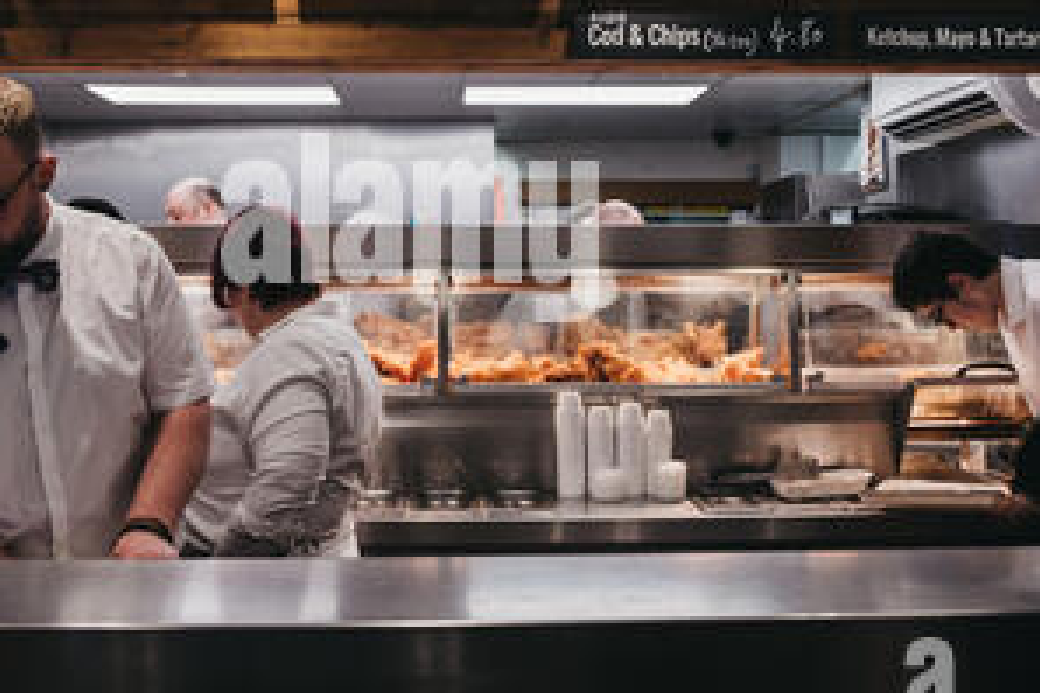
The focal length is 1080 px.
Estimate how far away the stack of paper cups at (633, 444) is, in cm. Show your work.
Edge pixels: (629, 401), (632, 498)
Actual size ≈ 34.4 cm
Apparent size = sqrt((632 - 629)^2 + (498 - 401)^2) = 97 px
Distance from the camera = focal length * actual size / apparent size = 1080 * 34.4 / 97 = 383.0 cm
